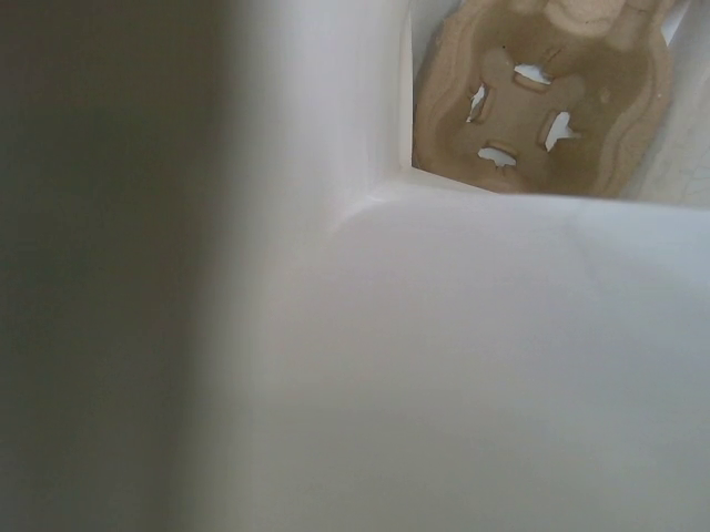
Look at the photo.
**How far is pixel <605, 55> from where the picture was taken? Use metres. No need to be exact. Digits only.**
0.23

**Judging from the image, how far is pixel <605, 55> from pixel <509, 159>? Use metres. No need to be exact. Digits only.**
0.07

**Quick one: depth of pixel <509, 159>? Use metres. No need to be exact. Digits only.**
0.25

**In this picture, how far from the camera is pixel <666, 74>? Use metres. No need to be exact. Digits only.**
0.23

